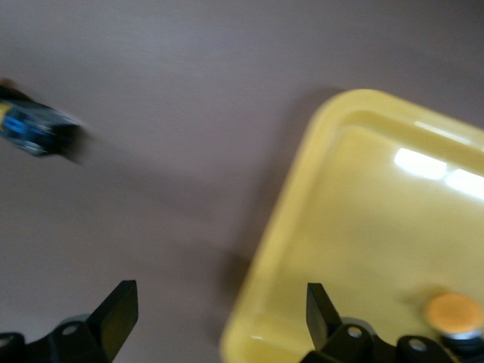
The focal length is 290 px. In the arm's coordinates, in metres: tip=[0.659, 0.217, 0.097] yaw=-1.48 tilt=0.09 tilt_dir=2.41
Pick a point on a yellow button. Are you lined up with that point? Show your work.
Yellow button: at (451, 313)
Spot straight below the gripper: (238, 229)
Offset right in the picture ≈ 0.182 m
Offset up in the picture ≈ -0.068 m
Picture right, in the arm's axes = (cos(yaw), sin(yaw)) = (cos(-1.48), sin(-1.48)) = (0.091, -0.996)
Picture up, in the arm's axes = (-sin(yaw), cos(yaw)) = (0.996, 0.091)
Move = offset right × picture right + offset up × picture up = 0.182 × (0.091, -0.996) + (-0.068) × (0.996, 0.091) = (-0.051, -0.187) m
Goal = tip + move = (0.659, 0.217) + (-0.051, -0.187) = (0.608, 0.030) m
Distance to move = √((-0.051)² + (-0.187)²) = 0.194 m
Lined up (within 0.02 m)? 0.194 ≥ 0.02, so no
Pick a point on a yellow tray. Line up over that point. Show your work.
Yellow tray: at (376, 219)
Spot straight below the gripper: (238, 229)
Offset right in the picture ≈ 0.120 m
Offset up in the picture ≈ 0.010 m
Picture right, in the arm's axes = (cos(yaw), sin(yaw)) = (cos(-1.48), sin(-1.48)) = (0.091, -0.996)
Picture up, in the arm's axes = (-sin(yaw), cos(yaw)) = (0.996, 0.091)
Move = offset right × picture right + offset up × picture up = 0.120 × (0.091, -0.996) + 0.010 × (0.996, 0.091) = (0.021, -0.119) m
Goal = tip + move = (0.659, 0.217) + (0.021, -0.119) = (0.680, 0.098) m
Distance to move = √(0.021² + (-0.119)²) = 0.121 m
Lined up to begin with (within 0.02 m)? 0.121 ≥ 0.02, so no
